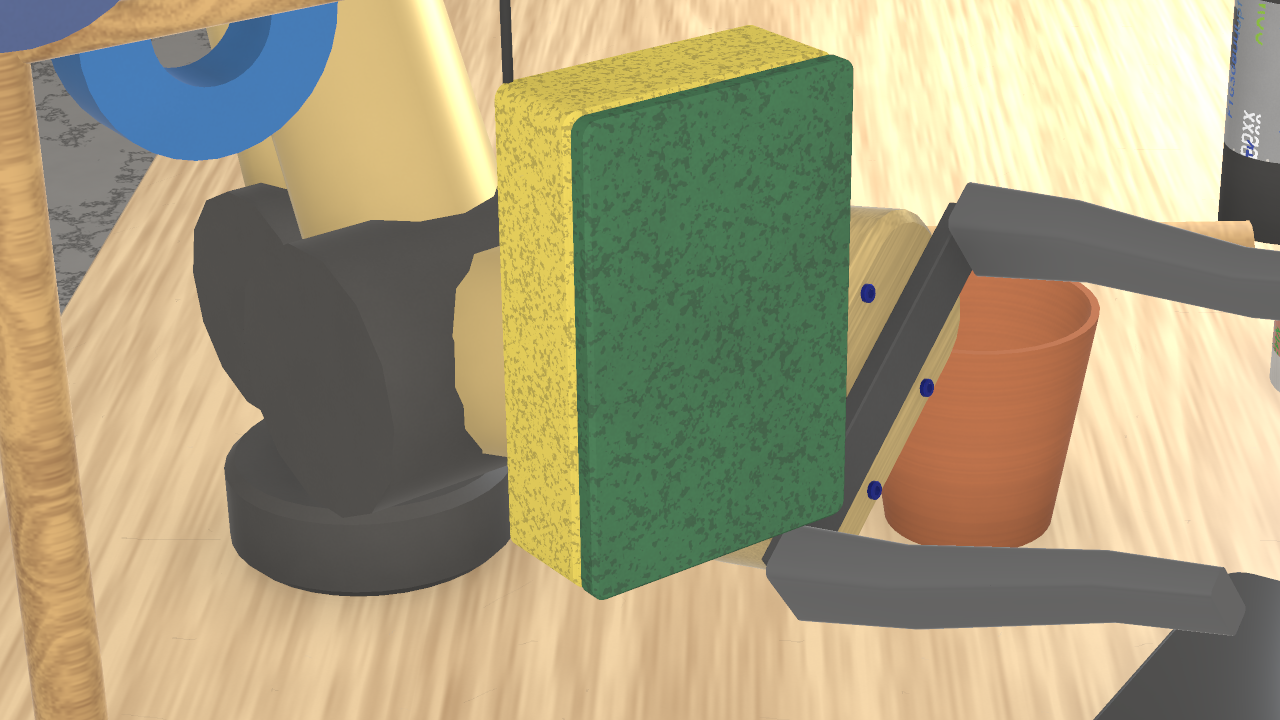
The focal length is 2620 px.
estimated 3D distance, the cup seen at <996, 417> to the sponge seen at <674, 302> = 407mm
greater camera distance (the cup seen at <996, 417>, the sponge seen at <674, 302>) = the cup
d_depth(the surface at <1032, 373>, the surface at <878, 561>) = 291mm
